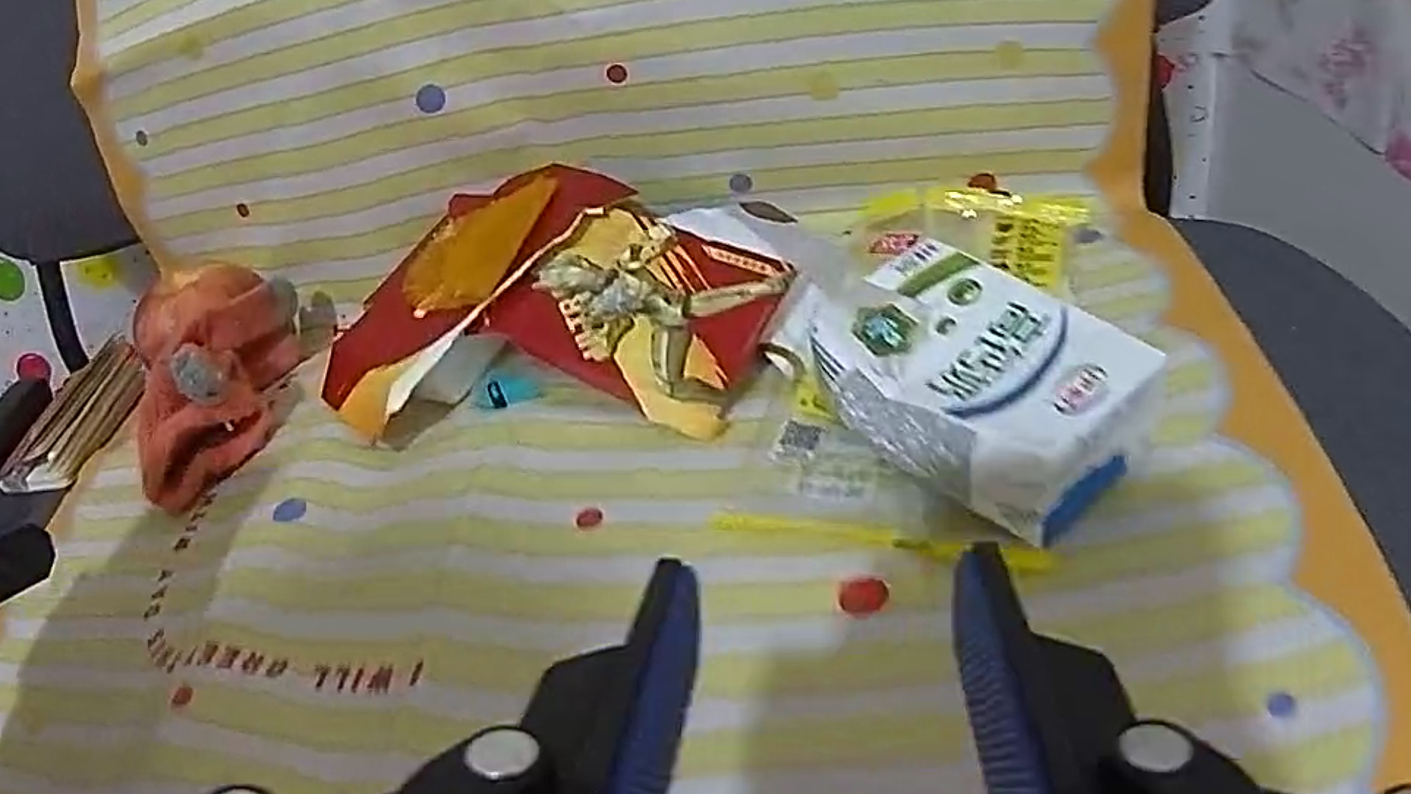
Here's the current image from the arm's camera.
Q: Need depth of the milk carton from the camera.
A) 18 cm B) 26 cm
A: B
